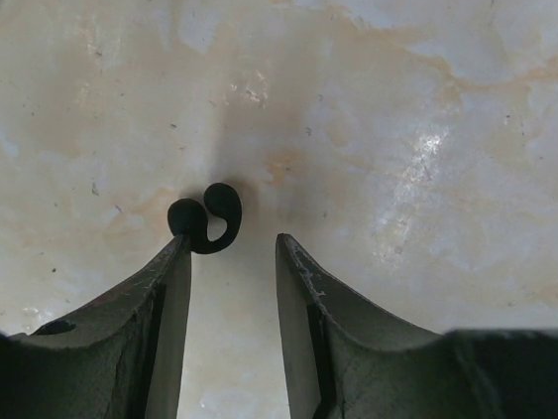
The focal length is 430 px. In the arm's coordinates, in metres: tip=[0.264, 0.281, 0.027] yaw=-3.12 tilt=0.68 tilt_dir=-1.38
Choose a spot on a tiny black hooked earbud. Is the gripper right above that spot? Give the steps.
Tiny black hooked earbud: pixel (187, 219)
Going straight down, the gripper lands at: (237, 234)
Gap right in the picture ≈ -0.018 m
Gap up in the picture ≈ 0.005 m
Picture right, in the arm's axes = (cos(yaw), sin(yaw)) = (cos(-3.12), sin(-3.12)) = (-1.000, -0.022)
Picture up, in the arm's axes = (-sin(yaw), cos(yaw)) = (0.022, -1.000)
Move = gap right × picture right + gap up × picture up = -0.018 × (-1.000, -0.022) + 0.005 × (0.022, -1.000) = (0.018, -0.005) m
Target = tip + move = (0.264, 0.281) + (0.018, -0.005) = (0.282, 0.276) m
Length of the move = √(0.018² + (-0.005)²) = 0.019 m
Lined up (within 0.02 m)? 0.019 < 0.02, so yes
